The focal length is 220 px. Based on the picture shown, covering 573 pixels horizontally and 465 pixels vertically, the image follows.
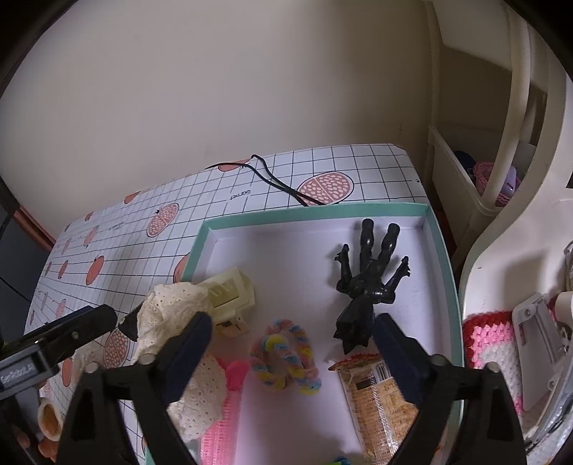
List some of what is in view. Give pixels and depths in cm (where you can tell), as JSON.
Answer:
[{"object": "teal-rimmed tray", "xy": [444, 258], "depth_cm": 13.9}, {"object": "pastel braided ring", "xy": [285, 358]}]

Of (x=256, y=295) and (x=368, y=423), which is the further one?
(x=256, y=295)

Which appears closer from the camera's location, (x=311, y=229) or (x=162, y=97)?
(x=311, y=229)

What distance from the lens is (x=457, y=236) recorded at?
10.15 inches

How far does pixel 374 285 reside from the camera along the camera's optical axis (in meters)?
0.15

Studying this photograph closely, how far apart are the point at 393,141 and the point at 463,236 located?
216mm

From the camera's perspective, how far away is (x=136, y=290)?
0.24m

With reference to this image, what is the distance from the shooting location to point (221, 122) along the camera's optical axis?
1.150 feet

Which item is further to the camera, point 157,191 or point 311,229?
point 157,191

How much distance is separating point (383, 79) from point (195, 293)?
0.39 meters

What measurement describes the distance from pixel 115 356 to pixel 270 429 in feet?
0.72

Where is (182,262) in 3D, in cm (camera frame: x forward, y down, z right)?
(24.8, 1.2, -13.3)

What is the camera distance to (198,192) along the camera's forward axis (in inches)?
12.77

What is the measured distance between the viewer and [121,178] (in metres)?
0.47

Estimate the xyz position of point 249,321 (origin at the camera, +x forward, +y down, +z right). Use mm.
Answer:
(181, 59, -35)

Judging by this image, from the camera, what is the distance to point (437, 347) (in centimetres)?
12.7

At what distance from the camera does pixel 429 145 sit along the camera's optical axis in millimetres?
307

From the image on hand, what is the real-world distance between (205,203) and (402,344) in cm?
30.3
